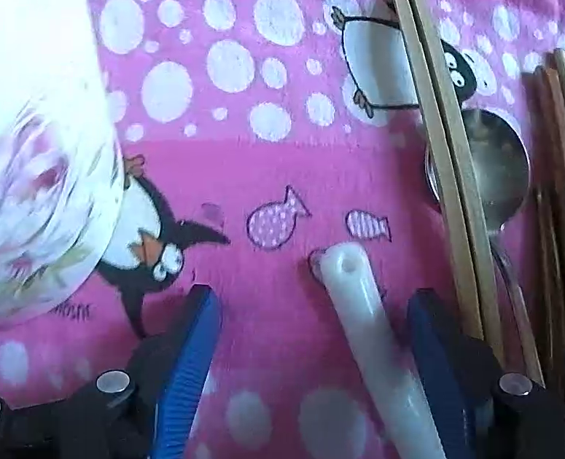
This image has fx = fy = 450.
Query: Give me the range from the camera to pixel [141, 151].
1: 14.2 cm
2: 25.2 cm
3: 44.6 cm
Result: 1
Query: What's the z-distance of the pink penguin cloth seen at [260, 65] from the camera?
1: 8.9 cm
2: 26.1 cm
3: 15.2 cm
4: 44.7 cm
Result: 3
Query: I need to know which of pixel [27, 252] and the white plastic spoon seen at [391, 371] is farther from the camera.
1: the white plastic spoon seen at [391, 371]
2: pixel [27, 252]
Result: 1
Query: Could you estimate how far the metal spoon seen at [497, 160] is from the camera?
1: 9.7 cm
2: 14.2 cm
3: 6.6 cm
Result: 2
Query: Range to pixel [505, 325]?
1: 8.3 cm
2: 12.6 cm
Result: 2
